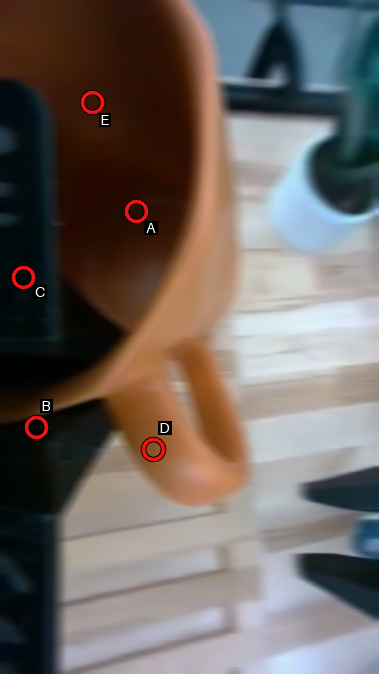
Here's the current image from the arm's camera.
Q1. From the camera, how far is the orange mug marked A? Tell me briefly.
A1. Depth: 13.5 cm.

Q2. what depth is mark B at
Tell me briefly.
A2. About 6.1 cm from the camera.

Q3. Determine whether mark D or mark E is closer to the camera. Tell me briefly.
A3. That's mark D.

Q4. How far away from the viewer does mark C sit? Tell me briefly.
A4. Estimated at 3.5 cm.

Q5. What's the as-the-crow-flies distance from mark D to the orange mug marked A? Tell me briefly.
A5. They're about 9.6 cm apart.

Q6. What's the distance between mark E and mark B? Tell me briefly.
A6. The distance is about 10.0 cm.

